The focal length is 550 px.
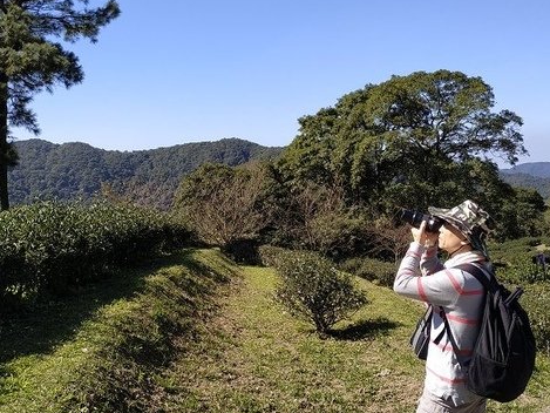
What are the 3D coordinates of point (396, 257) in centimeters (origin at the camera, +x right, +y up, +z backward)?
(460, -192, -2058)

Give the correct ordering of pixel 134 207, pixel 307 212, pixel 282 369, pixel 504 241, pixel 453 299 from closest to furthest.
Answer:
pixel 453 299 → pixel 282 369 → pixel 134 207 → pixel 307 212 → pixel 504 241

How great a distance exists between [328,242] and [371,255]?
2.74 meters

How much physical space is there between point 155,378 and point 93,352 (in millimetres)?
723

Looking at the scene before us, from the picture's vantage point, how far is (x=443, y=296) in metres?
2.54

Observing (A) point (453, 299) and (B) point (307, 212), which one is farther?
(B) point (307, 212)

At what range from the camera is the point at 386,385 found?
6.61m

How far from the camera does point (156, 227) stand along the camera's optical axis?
1584 cm

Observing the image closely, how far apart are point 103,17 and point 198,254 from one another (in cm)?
869

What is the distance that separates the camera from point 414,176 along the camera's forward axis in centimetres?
2246

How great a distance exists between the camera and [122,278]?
35.5 feet

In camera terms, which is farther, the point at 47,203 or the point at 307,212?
the point at 307,212

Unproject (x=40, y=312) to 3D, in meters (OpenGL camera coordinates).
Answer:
(-3.22, -1.46, -7.54)

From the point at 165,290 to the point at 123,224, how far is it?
287 centimetres

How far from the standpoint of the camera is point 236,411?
5509 millimetres

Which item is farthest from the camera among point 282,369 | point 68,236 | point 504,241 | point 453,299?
point 504,241

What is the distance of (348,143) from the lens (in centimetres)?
2401

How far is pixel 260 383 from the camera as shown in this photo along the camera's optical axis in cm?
649

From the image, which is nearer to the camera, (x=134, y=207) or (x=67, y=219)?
(x=67, y=219)

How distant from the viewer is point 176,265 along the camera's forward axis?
13.0 metres

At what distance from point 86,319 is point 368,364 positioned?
3.84 meters

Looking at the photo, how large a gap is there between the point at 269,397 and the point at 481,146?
747 inches

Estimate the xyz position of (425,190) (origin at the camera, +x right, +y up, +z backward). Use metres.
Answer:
(5.93, 0.63, -21.52)
